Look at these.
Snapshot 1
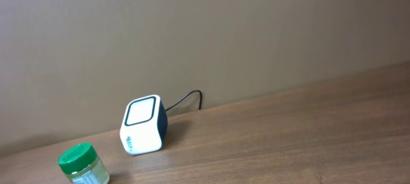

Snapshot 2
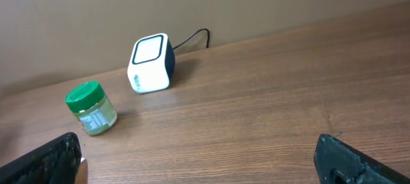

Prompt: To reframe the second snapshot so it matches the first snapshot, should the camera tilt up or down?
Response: Up

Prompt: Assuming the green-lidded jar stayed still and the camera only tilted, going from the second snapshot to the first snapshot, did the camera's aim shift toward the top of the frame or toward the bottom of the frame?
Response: Toward the top of the frame

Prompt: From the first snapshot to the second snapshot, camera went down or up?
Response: Down

